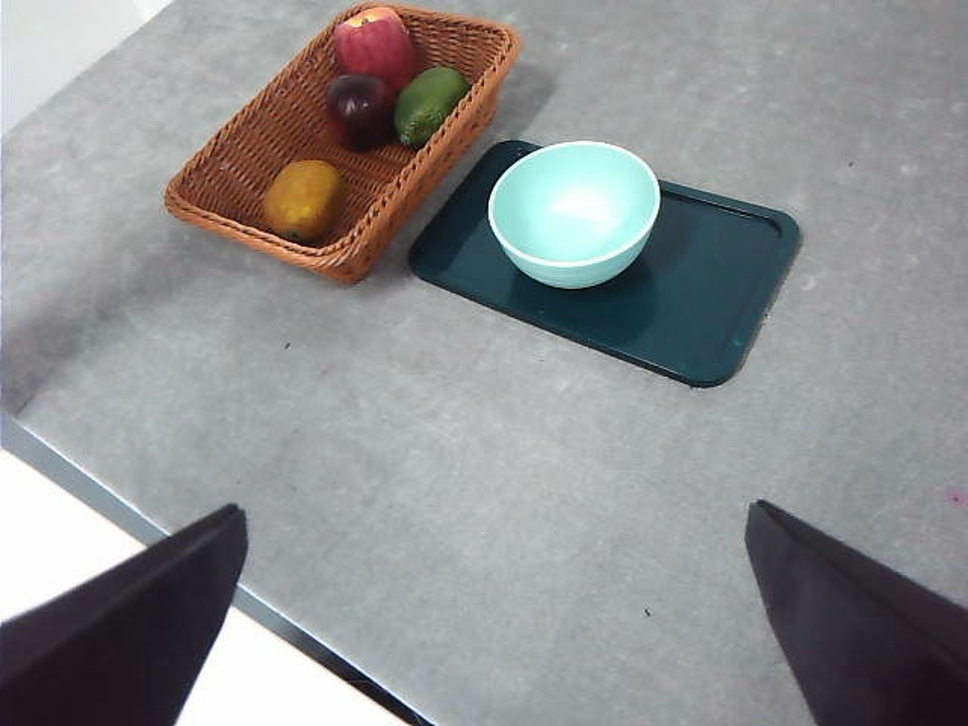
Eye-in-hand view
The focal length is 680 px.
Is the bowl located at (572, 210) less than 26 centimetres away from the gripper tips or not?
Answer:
no
